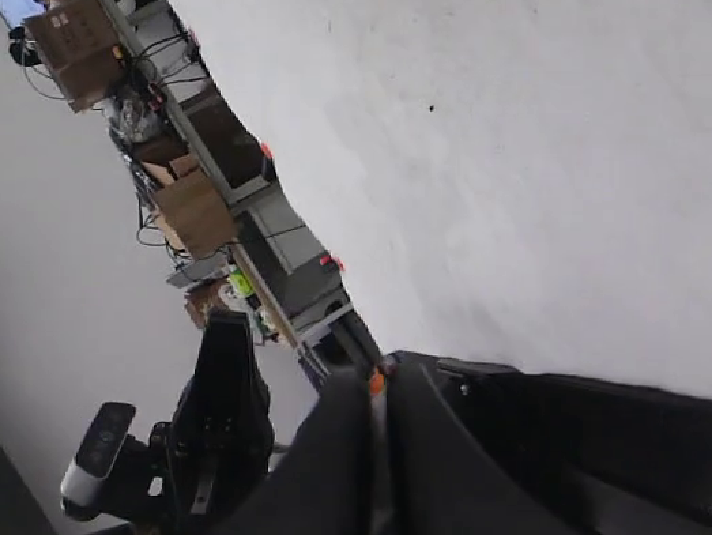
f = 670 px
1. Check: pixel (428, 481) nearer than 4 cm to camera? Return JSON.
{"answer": false}
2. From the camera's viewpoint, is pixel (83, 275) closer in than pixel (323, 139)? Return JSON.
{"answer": false}
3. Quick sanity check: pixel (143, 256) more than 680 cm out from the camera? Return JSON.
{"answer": false}
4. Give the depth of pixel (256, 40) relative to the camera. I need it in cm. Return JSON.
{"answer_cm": 52.4}
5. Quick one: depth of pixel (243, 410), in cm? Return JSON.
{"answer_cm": 44.5}
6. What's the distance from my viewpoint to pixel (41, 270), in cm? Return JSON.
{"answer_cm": 344.2}
